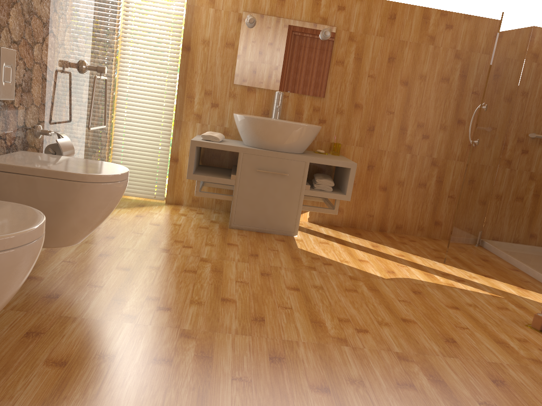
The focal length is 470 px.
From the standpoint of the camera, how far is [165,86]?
3647mm

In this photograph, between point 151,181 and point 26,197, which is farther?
point 151,181

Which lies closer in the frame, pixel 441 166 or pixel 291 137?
pixel 291 137

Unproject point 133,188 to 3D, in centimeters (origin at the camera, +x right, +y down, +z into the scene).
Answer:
(-107, -11, 365)

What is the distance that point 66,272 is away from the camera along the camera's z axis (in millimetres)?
2124

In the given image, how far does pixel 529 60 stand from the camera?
3622 mm

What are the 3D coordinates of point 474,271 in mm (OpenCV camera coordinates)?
(1344, 456, 3100)

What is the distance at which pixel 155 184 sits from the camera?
12.0 feet

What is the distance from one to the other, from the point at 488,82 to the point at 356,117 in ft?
3.33

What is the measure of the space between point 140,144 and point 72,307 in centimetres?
200

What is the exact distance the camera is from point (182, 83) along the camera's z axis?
138 inches

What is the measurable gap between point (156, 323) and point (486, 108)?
2.42 m

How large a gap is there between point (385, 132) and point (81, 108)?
2.21 m

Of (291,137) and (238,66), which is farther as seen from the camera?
(238,66)

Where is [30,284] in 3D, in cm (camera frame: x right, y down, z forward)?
(-100, 34, 195)

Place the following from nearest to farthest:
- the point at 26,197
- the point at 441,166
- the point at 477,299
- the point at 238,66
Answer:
the point at 26,197
the point at 477,299
the point at 238,66
the point at 441,166

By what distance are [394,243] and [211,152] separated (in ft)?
5.09

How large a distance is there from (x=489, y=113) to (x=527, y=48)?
95 cm

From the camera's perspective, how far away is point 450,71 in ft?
11.8

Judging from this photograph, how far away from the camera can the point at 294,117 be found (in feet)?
11.8

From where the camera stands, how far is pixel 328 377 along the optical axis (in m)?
1.60

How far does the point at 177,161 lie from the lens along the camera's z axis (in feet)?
11.9

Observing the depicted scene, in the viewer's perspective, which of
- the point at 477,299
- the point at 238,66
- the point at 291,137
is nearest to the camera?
the point at 477,299
